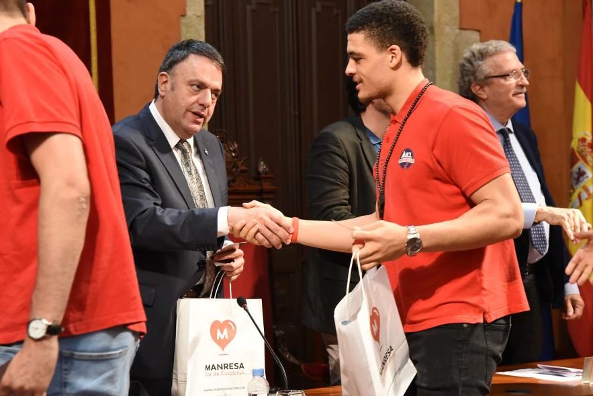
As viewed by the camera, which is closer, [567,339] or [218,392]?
[218,392]

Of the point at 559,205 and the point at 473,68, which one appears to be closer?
the point at 473,68

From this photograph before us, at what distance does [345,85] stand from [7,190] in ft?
11.2

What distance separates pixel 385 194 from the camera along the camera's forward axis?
215 cm

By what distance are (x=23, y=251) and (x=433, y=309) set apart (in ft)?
2.97

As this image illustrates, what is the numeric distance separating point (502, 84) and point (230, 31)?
1.40m

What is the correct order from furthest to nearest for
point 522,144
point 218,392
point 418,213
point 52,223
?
point 522,144
point 218,392
point 418,213
point 52,223

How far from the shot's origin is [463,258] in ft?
6.50

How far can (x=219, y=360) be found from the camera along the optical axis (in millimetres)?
2670

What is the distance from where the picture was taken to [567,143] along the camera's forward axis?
535 cm

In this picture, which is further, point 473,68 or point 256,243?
point 473,68

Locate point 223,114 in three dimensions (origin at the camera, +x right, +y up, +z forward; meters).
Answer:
(-0.35, 0.40, 4.34)

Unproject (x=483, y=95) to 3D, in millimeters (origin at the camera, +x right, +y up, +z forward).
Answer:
(776, 425, 3721)

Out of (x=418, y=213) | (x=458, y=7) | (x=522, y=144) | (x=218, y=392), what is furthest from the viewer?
(x=458, y=7)

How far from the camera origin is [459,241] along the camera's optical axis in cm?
188

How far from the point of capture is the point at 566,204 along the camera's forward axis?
5307 millimetres

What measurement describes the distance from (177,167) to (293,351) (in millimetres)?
1908

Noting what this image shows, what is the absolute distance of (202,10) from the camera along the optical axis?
4037mm

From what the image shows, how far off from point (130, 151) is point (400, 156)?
1.06 m

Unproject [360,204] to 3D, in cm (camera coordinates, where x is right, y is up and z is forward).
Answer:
(24, -3, 343)

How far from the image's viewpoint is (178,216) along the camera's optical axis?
8.76ft

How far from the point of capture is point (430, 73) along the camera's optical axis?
4.84 m

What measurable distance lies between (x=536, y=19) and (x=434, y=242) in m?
3.67
